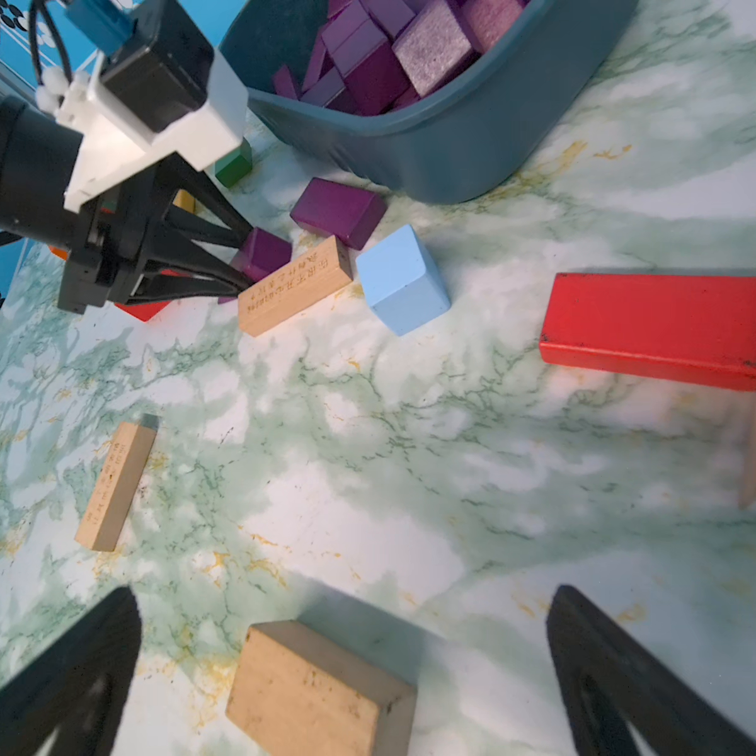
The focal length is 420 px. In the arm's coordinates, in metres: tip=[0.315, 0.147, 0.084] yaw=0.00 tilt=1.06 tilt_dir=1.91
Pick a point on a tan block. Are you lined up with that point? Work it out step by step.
Tan block: at (314, 702)
Spot straight below the gripper: (441, 614)
Error right in the picture ≈ -0.035 m
Error up in the picture ≈ -0.024 m
Picture right, in the arm's axes = (cos(yaw), sin(yaw)) = (cos(0.00), sin(0.00)) = (1.000, 0.000)
Picture up, in the arm's axes = (-sin(yaw), cos(yaw)) = (0.000, 1.000)
Move = error right × picture right + error up × picture up = -0.035 × (1.000, 0.000) + (-0.024) × (0.000, 1.000) = (-0.035, -0.024) m
Goal = tip + move = (0.315, 0.147) + (-0.035, -0.024) = (0.280, 0.123) m
Distance to move = √((-0.035)² + (-0.024)²) = 0.042 m
Lined up (within 0.02 m)? 0.042 ≥ 0.02, so no
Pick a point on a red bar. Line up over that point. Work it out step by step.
Red bar: at (683, 329)
Spot straight below the gripper: (441, 614)
Error right in the picture ≈ 0.092 m
Error up in the picture ≈ 0.074 m
Picture right, in the arm's axes = (cos(yaw), sin(yaw)) = (cos(0.00), sin(0.00)) = (1.000, 0.000)
Picture up, in the arm's axes = (-sin(yaw), cos(yaw)) = (0.000, 1.000)
Move = error right × picture right + error up × picture up = 0.092 × (1.000, 0.000) + 0.074 × (0.000, 1.000) = (0.092, 0.074) m
Goal = tip + move = (0.315, 0.147) + (0.092, 0.074) = (0.407, 0.221) m
Distance to move = √(0.092² + 0.074²) = 0.118 m
Lined up before the move (within 0.02 m)? 0.118 ≥ 0.02, so no
